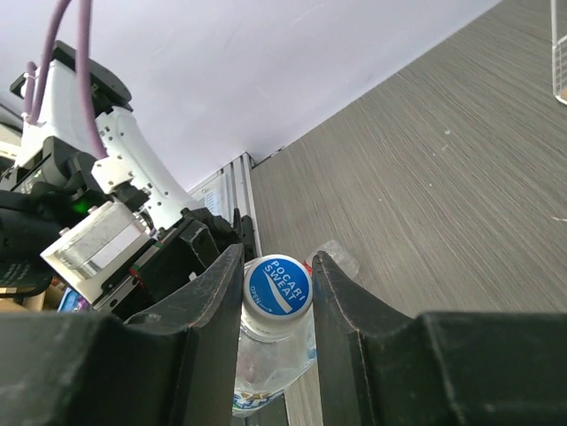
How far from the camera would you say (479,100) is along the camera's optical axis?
51.3cm

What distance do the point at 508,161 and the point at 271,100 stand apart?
1.555 ft

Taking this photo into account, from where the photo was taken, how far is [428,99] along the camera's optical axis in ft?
1.893

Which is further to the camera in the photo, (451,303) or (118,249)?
(451,303)

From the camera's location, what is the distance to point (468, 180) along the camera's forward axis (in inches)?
17.77

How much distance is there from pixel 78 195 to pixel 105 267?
134 mm

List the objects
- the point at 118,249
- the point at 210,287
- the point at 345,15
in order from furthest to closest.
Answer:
the point at 345,15 → the point at 118,249 → the point at 210,287

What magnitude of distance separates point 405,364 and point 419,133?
0.565 metres

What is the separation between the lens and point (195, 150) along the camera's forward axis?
0.801 metres

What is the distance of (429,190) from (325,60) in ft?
1.225

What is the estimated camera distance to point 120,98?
0.506 m

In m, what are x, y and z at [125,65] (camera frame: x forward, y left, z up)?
(0.655, 0.304, 0.281)

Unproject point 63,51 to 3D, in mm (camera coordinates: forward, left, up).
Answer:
(432, 279, 203)

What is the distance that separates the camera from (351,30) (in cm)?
66.6

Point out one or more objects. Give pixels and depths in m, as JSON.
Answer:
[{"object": "cap", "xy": [277, 286], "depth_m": 0.134}]

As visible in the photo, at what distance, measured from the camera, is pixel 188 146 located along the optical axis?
0.791 metres

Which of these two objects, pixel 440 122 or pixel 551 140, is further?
pixel 440 122

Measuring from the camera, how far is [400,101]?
2.019 ft
